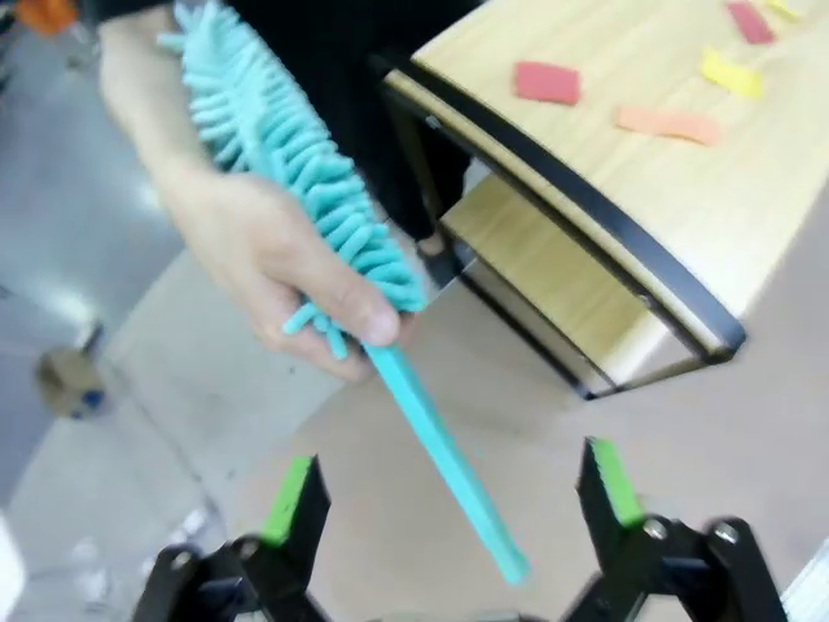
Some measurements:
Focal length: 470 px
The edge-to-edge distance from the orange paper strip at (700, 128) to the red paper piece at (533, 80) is 1.8 centimeters.
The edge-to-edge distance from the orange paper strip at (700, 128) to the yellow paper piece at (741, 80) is 2.6 centimeters.
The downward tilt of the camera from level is 72°.
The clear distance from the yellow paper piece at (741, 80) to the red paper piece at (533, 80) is 6.9 centimeters.
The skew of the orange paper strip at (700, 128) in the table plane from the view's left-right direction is 5°.
